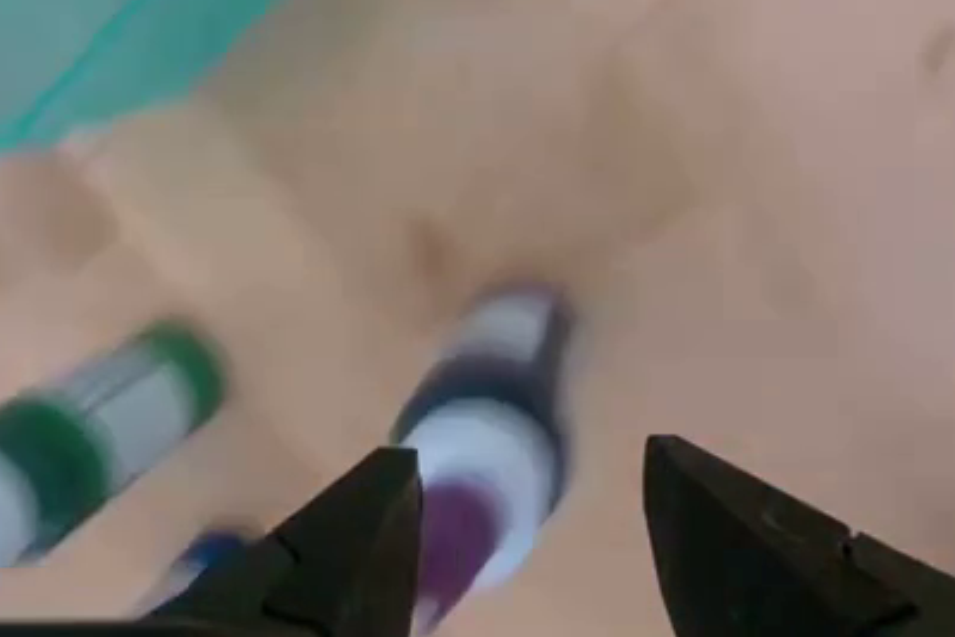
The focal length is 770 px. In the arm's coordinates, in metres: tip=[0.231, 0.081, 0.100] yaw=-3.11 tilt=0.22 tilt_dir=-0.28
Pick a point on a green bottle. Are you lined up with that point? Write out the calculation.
Green bottle: at (22, 471)
Going straight down, the gripper lands at: (582, 292)
Error right in the image ≈ -0.110 m
Error up in the image ≈ -0.025 m
Image right, in the arm's axes = (cos(yaw), sin(yaw)) = (cos(-3.11), sin(-3.11)) = (-1.000, -0.032)
Image up, in the arm's axes = (-sin(yaw), cos(yaw)) = (0.032, -1.000)
Move = error right · image right + error up · image up = -0.110 · (-1.000, -0.032) + (-0.025) · (0.032, -1.000) = (0.109, 0.029) m
Target = tip + move = (0.231, 0.081) + (0.109, 0.029) = (0.340, 0.110) m
Length of the move = √(0.109² + 0.029²) = 0.113 m
Lined up (within 0.02 m)? 0.113 ≥ 0.02, so no
